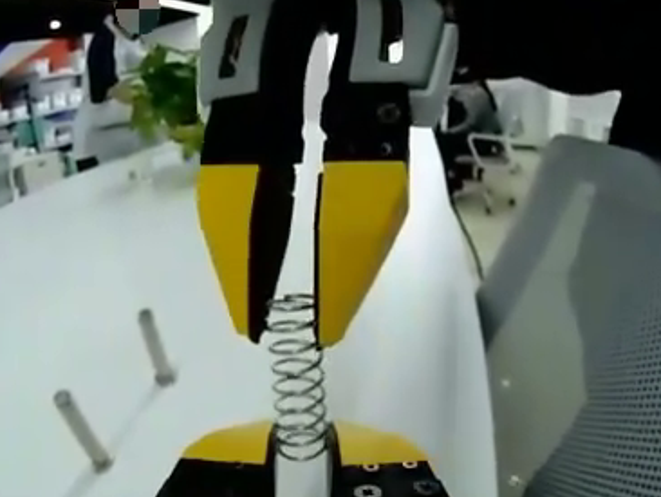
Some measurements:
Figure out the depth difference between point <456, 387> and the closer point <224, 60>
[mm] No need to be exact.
125

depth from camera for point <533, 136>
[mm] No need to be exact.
3595

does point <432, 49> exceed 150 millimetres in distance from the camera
no

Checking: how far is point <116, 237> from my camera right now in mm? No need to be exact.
526

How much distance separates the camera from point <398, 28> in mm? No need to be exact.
97

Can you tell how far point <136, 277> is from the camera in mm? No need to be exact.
403

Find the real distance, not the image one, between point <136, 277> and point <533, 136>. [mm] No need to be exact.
4191

